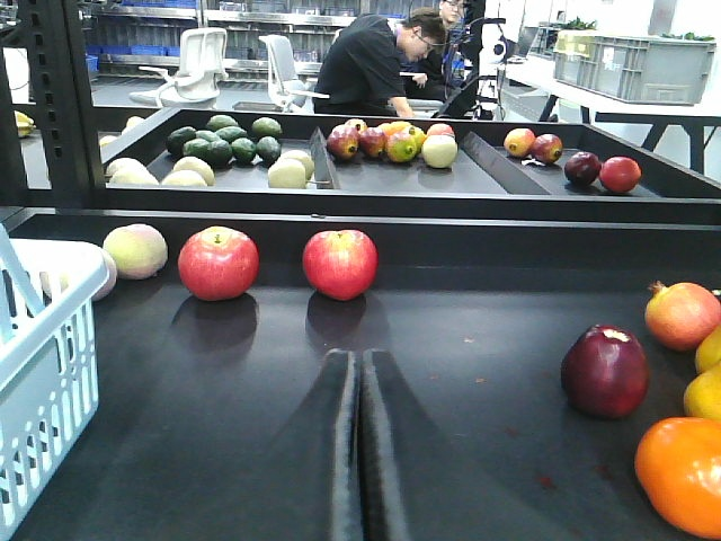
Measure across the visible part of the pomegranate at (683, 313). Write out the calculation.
Physical span ≈ 7.9 cm
Edges: (683, 282), (683, 351)
Span in the image = 351 - 282 = 69 px
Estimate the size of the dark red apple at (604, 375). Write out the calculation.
Physical span ≈ 8.4 cm
Edges: (586, 412), (627, 331)
Span in the image = √((627 - 586)² + (412 - 331)²) = 91 px
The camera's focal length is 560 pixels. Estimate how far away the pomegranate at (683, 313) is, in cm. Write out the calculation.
Depth = focal length · physical span / span in the image = 560 · 7.9 / 69 = 64.1 cm
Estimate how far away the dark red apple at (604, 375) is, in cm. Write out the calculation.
Depth = focal length · physical span / span in the image = 560 · 8.4 / 91 = 51.7 cm
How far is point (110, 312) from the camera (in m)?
0.683
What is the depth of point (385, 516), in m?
0.067
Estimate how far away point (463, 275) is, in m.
0.830
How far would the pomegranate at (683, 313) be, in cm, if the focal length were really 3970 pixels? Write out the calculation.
Depth = focal length · physical span / span in the image = 3970 · 7.9 / 69 = 454.5 cm
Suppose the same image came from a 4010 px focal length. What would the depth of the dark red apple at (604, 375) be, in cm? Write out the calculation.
Depth = focal length · physical span / span in the image = 4010 · 8.4 / 91 = 370.2 cm
